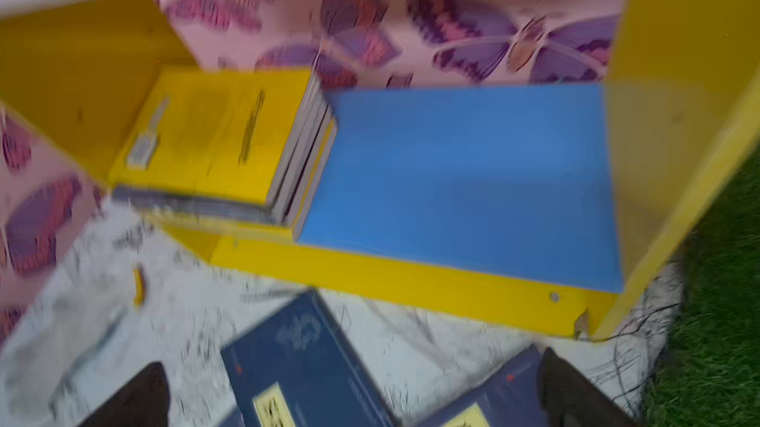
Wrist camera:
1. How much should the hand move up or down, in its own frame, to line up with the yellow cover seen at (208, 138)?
Down 5.9 cm
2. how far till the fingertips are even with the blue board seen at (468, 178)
About 25.8 cm
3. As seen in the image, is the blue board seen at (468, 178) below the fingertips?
No
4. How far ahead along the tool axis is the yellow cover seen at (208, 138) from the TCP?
About 29.8 cm
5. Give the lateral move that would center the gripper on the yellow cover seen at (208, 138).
Left 15.4 cm
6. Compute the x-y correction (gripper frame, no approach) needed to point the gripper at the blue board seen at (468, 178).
Right 10.8 cm, down 8.0 cm
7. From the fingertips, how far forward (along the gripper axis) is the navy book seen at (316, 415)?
About 18.5 cm
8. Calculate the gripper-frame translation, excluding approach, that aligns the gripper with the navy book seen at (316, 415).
Left 4.2 cm, down 30.5 cm
